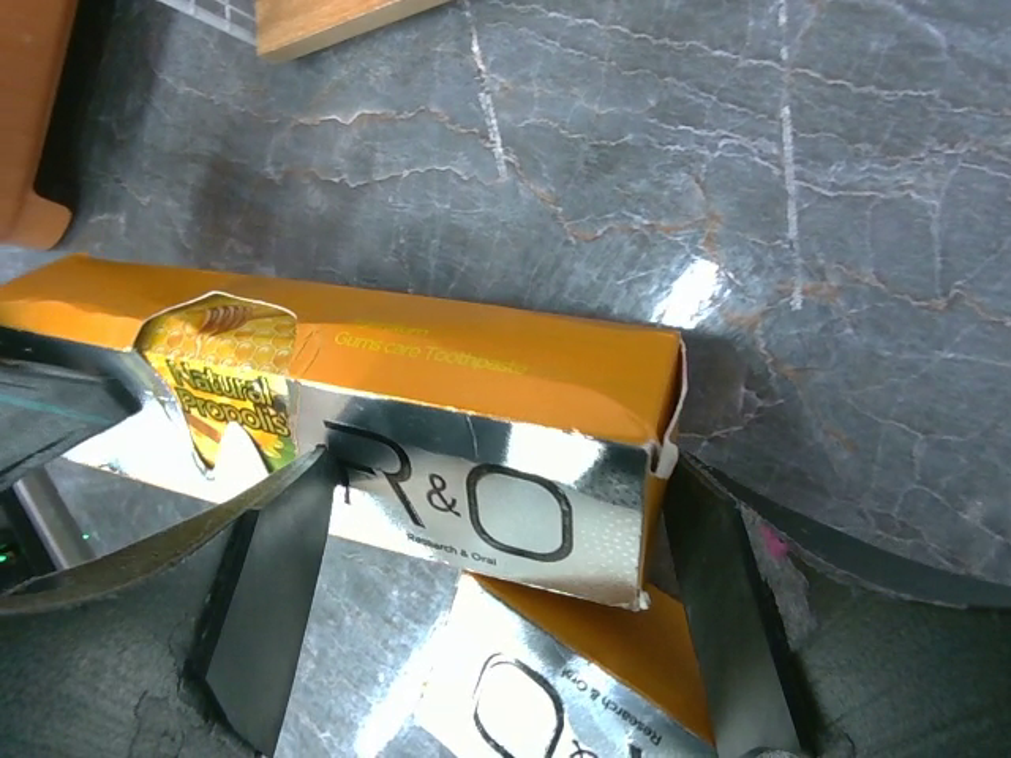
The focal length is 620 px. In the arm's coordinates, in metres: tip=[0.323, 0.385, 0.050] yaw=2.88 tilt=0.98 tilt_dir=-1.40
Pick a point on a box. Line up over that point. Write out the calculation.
Box: pixel (503, 435)
Going straight down, the gripper lands at: (494, 466)
Gap right in the picture ≈ 0.017 m
Gap up in the picture ≈ 0.010 m
Picture right, in the arm's axes = (cos(yaw), sin(yaw)) = (cos(2.88), sin(2.88)) = (-0.966, 0.259)
Picture up, in the arm's axes = (-sin(yaw), cos(yaw)) = (-0.259, -0.966)
Move = gap right * picture right + gap up * picture up = 0.017 * (-0.966, 0.259) + 0.010 * (-0.259, -0.966) = (-0.019, -0.005) m
New position = tip + move = (0.323, 0.385) + (-0.019, -0.005) = (0.304, 0.380) m
Distance to move = sqrt((-0.019)^2 + (-0.005)^2) = 0.01965 m
Lined up to begin with (within 0.02 m)? 0.01965 < 0.02, so yes
